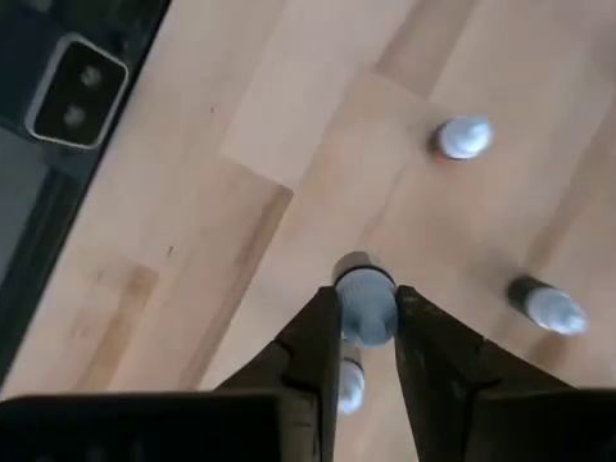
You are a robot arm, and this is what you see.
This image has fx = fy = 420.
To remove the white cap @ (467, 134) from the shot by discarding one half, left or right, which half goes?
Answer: Right.
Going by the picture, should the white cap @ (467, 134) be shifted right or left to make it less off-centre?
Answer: Left.
